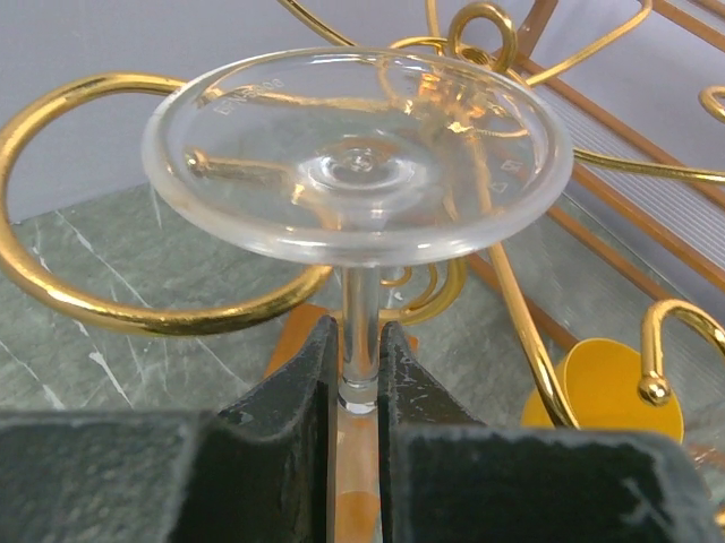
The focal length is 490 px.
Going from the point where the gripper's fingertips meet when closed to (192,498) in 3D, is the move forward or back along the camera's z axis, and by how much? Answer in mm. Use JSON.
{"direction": "back", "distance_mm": 116}

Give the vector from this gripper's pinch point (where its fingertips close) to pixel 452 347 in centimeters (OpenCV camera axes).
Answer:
(8.8, 5.7, 33.2)

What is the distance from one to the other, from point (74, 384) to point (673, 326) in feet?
2.012

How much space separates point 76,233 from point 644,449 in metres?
0.521

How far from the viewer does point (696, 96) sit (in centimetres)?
56.4

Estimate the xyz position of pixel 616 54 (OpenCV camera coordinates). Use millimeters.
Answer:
(328, -280, 612)

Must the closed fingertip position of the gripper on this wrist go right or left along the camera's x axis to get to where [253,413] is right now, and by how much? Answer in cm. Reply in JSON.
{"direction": "left", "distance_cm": 1.9}

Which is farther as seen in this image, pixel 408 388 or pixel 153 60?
pixel 153 60

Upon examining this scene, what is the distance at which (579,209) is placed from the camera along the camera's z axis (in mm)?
656

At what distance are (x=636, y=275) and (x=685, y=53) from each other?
26.8cm

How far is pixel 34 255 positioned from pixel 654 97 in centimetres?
70.6

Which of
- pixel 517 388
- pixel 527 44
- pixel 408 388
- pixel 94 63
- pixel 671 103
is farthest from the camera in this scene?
pixel 671 103

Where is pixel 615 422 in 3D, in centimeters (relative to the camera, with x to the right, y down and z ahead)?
(17.8, 10.6, 33.2)

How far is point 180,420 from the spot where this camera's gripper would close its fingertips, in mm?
115

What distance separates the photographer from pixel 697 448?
317 mm

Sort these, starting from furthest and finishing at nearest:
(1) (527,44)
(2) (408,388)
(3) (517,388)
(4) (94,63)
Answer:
(1) (527,44) > (3) (517,388) > (4) (94,63) > (2) (408,388)

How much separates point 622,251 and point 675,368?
16.5 cm

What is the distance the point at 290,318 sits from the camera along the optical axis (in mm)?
439

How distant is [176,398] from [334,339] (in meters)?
0.314

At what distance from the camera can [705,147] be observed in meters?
0.574

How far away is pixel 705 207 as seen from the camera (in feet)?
1.533

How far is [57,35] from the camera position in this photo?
0.380 meters

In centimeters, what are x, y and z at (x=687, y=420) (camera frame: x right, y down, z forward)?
(23.4, 10.7, 33.7)

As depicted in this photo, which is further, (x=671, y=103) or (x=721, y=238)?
(x=671, y=103)

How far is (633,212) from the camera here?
424mm

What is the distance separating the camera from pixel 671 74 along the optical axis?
57.3 cm
